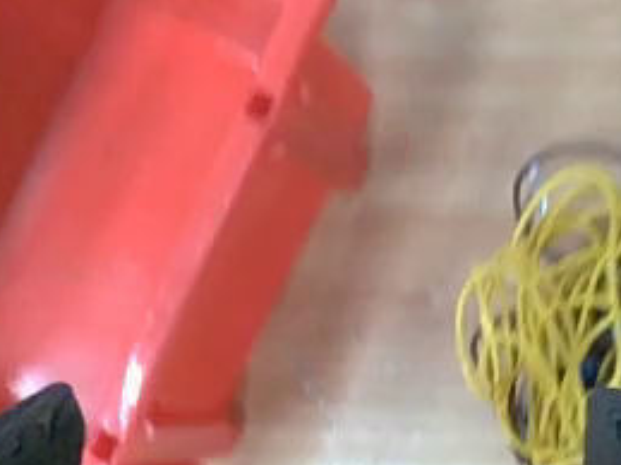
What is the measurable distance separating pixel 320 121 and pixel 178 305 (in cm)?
6.1

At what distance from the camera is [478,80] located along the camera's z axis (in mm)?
308

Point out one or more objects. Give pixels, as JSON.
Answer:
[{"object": "cables", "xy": [617, 310]}]

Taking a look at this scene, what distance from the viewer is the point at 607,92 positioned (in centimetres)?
29.5

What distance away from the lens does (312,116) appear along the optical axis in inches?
10.30

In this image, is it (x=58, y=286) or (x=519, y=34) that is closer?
(x=519, y=34)

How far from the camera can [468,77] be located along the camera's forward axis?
0.309 meters

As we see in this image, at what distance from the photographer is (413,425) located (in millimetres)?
298

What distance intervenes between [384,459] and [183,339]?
7.9 cm

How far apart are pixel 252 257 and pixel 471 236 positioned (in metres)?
0.067

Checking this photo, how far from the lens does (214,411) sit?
294 millimetres

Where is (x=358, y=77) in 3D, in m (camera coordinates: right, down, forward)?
(0.015, -0.044, 0.298)

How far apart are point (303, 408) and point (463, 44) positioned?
0.394ft

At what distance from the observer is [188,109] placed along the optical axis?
335mm

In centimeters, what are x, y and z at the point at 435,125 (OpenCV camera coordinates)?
(3.8, -3.2, 31.0)

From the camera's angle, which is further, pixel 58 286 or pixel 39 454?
pixel 58 286

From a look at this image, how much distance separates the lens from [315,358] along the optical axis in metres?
0.311
